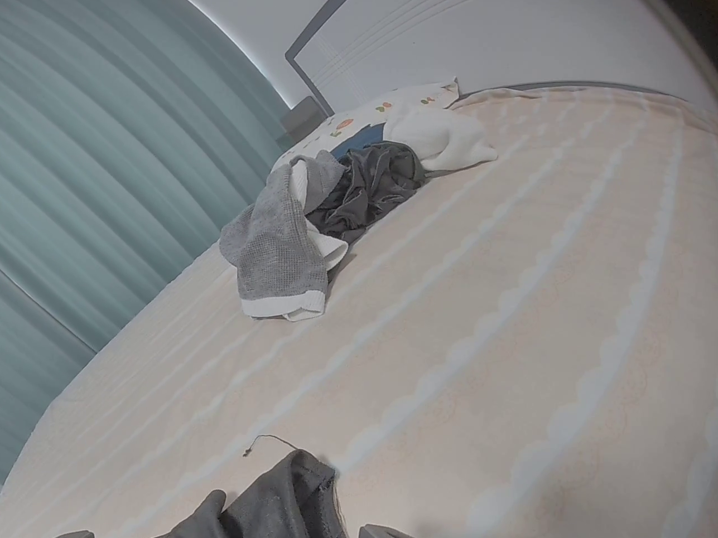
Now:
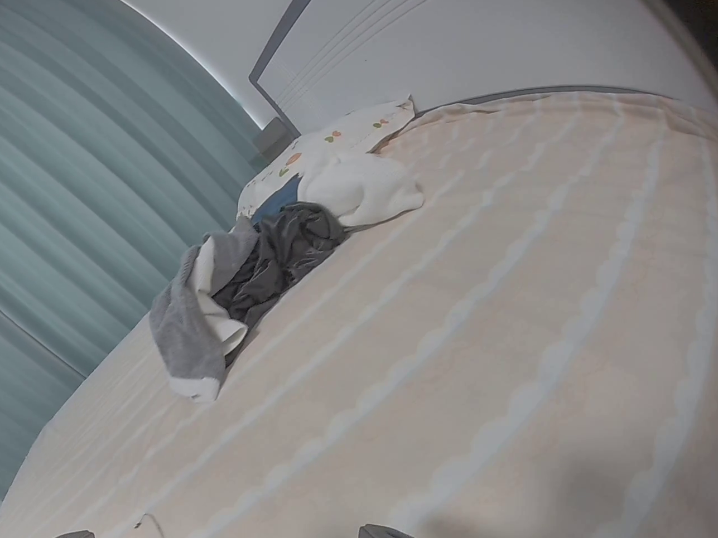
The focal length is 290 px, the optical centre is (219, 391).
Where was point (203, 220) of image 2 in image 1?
[229, 196]
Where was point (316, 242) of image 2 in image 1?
[400, 181]
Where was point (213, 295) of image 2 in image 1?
[307, 214]
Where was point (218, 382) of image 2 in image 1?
[324, 296]
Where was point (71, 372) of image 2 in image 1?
[82, 348]
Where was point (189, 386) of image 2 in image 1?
[285, 303]
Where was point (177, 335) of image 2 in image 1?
[270, 249]
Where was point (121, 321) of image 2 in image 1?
[139, 296]
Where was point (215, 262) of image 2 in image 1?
[308, 183]
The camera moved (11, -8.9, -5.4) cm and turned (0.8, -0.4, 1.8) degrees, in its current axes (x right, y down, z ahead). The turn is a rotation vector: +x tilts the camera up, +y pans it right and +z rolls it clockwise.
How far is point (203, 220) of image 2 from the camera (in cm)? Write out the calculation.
Same point in image 1: (229, 196)
Lens distortion: too large to triangulate
Depth: about 137.8 cm
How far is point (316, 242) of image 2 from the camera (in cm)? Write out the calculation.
Same point in image 1: (400, 181)
Lens distortion: too large to triangulate
Depth: about 35.9 cm
